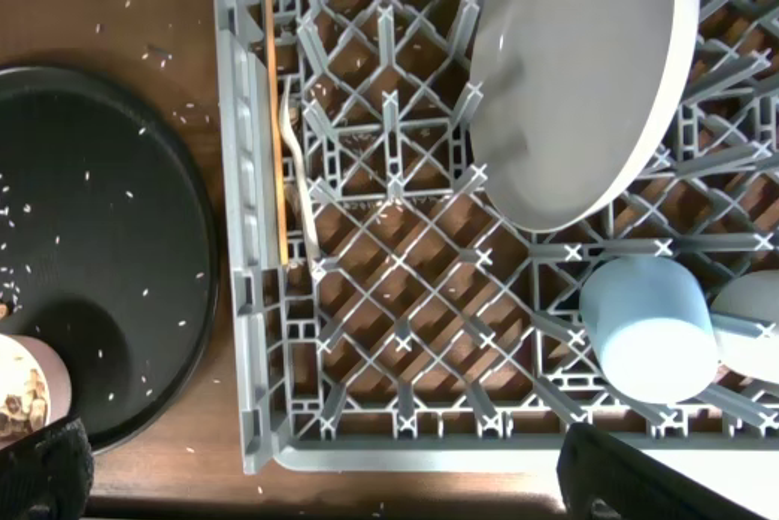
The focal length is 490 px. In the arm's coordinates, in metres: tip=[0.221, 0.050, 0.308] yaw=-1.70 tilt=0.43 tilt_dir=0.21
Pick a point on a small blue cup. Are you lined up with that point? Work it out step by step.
Small blue cup: pixel (646, 325)
Where the gripper would land: (376, 301)
Gap right in the image ≈ 0.162 m
Gap up in the image ≈ -0.002 m
Image right, in the arm's axes = (cos(yaw), sin(yaw)) = (cos(-1.70), sin(-1.70)) = (-0.129, -0.992)
Image up, in the arm's axes = (-sin(yaw), cos(yaw)) = (0.992, -0.129)
Move = gap right · image right + gap up · image up = 0.162 · (-0.129, -0.992) + (-0.002) · (0.992, -0.129) = (-0.023, -0.160) m
Target = tip + move = (0.221, 0.050) + (-0.023, -0.160) = (0.198, -0.110) m
Length of the move = √((-0.023)² + (-0.160)²) = 0.162 m
Lined up (within 0.02 m)? 0.162 ≥ 0.02, so no
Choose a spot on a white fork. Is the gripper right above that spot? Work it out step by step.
White fork: pixel (308, 218)
Where the gripper would land: (376, 301)
Gap right in the image ≈ -0.055 m
Gap up in the image ≈ 0.067 m
Image right, in the arm's axes = (cos(yaw), sin(yaw)) = (cos(-1.70), sin(-1.70)) = (-0.129, -0.992)
Image up, in the arm's axes = (-sin(yaw), cos(yaw)) = (0.992, -0.129)
Move = gap right · image right + gap up · image up = -0.055 · (-0.129, -0.992) + 0.067 · (0.992, -0.129) = (0.074, 0.046) m
Target = tip + move = (0.221, 0.050) + (0.074, 0.046) = (0.295, 0.096) m
Length of the move = √(0.074² + 0.046²) = 0.087 m
Lined up (within 0.02 m)? 0.087 ≥ 0.02, so no
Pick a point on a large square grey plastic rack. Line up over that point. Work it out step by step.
Large square grey plastic rack: pixel (412, 284)
Where the gripper would land: (376, 301)
Gap right in the image ≈ 0.029 m
Gap up in the image ≈ 0.014 m
Image right, in the arm's axes = (cos(yaw), sin(yaw)) = (cos(-1.70), sin(-1.70)) = (-0.129, -0.992)
Image up, in the arm's axes = (-sin(yaw), cos(yaw)) = (0.992, -0.129)
Move = gap right · image right + gap up · image up = 0.029 · (-0.129, -0.992) + 0.014 · (0.992, -0.129) = (0.010, -0.031) m
Target = tip + move = (0.221, 0.050) + (0.010, -0.031) = (0.231, 0.019) m
Length of the move = √(0.010² + (-0.031)²) = 0.033 m
Lined up to begin with (within 0.02 m)? 0.033 ≥ 0.02, so no
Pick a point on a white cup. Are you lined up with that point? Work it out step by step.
White cup: pixel (766, 295)
Where the gripper would land: (376, 301)
Gap right in the image ≈ 0.257 m
Gap up in the image ≈ 0.013 m
Image right, in the arm's axes = (cos(yaw), sin(yaw)) = (cos(-1.70), sin(-1.70)) = (-0.129, -0.992)
Image up, in the arm's axes = (-sin(yaw), cos(yaw)) = (0.992, -0.129)
Move = gap right · image right + gap up · image up = 0.257 · (-0.129, -0.992) + 0.013 · (0.992, -0.129) = (-0.020, -0.257) m
Target = tip + move = (0.221, 0.050) + (-0.020, -0.257) = (0.201, -0.207) m
Length of the move = √((-0.020)² + (-0.257)²) = 0.258 m
Lined up (within 0.02 m)? 0.258 ≥ 0.02, so no
